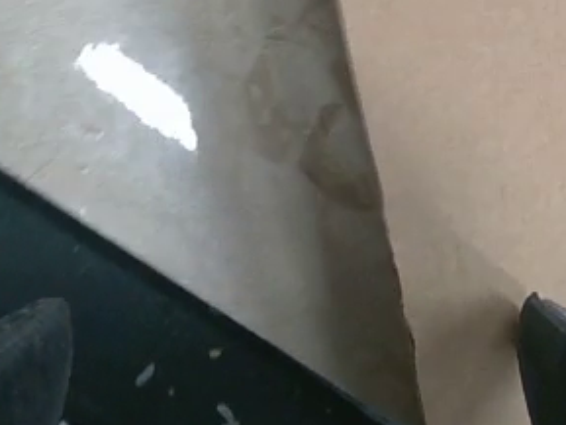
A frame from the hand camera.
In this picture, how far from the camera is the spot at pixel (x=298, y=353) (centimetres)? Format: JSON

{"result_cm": 19.8}

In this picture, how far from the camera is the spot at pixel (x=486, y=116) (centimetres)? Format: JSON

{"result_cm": 15.3}

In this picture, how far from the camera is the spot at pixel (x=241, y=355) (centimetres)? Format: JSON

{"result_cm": 19.7}

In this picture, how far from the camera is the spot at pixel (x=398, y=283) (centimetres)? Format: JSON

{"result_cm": 15.1}

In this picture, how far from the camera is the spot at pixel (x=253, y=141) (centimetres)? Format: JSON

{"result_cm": 19.3}

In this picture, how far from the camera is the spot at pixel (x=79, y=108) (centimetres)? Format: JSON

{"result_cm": 17.8}

